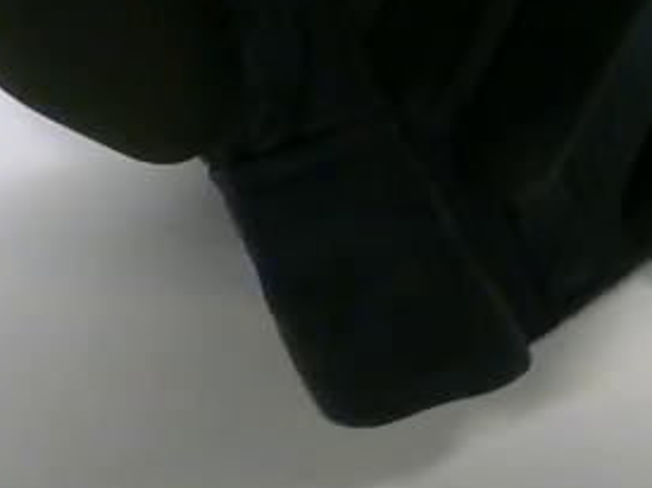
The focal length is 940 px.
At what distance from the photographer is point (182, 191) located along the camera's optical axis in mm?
178

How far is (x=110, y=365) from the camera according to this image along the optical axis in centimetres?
17.0

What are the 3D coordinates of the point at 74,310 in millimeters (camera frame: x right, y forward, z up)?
(-45, 171, -12)

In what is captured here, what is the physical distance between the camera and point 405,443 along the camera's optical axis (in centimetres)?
17.2

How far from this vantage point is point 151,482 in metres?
0.167

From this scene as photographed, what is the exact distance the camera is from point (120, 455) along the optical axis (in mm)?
167

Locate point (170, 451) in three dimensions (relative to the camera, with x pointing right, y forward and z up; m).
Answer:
(-0.027, 0.168, -0.037)

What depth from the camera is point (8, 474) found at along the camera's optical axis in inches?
6.52

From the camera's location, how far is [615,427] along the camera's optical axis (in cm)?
17.9

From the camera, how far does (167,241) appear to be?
175 mm

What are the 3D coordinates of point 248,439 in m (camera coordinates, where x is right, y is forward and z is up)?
(-0.013, 0.169, -0.035)

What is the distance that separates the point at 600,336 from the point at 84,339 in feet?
0.322

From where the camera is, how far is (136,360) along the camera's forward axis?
0.559 feet
